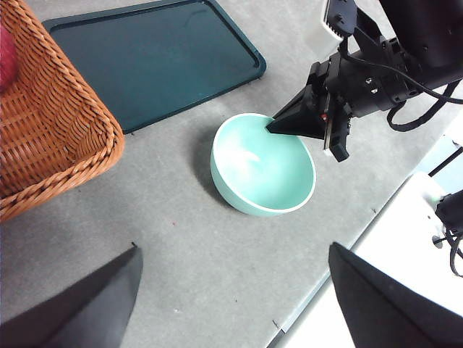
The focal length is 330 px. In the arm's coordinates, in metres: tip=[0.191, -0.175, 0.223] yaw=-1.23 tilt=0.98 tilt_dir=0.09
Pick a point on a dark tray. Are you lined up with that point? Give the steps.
Dark tray: pixel (155, 58)
Going straight down, the gripper lands at: (158, 331)
Offset right in the picture ≈ -0.045 m
Offset up in the picture ≈ 0.309 m
Picture right, in the arm's axes = (cos(yaw), sin(yaw)) = (cos(-1.23), sin(-1.23)) = (0.334, -0.942)
Picture up, in the arm's axes = (-sin(yaw), cos(yaw)) = (0.942, 0.334)
Move = offset right × picture right + offset up × picture up = -0.045 × (0.334, -0.942) + 0.309 × (0.942, 0.334) = (0.276, 0.146) m
Goal = tip + move = (0.191, -0.175) + (0.276, 0.146) = (0.467, -0.029) m
Distance to move = √(0.276² + 0.146²) = 0.312 m
Lined up (within 0.02 m)? 0.312 ≥ 0.02, so no
